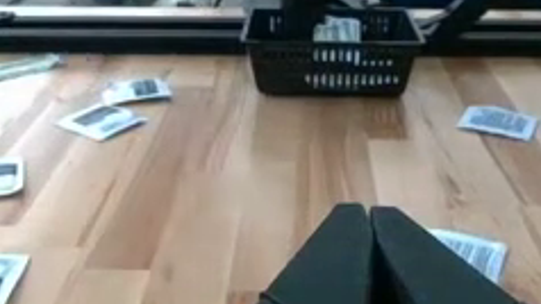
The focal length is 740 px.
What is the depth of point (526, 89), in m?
0.670
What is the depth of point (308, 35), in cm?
68.8
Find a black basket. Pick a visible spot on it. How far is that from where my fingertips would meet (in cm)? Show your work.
Where the fingertips would meet: at (378, 251), depth ≈ 11.0 cm
Black basket: at (301, 69), depth ≈ 63.7 cm
Ahead = object depth − fingertip depth = 63.7 − 11.0 = 52.7 cm
Right of the fingertips ≈ -1.8 cm
Down from the fingertips ≈ -6.5 cm
Straight-line distance = √(ahead² + right² + down²) = √(52.7² + (-1.8)² + (-6.5)²) = 53.1 cm
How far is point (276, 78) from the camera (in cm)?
64.1
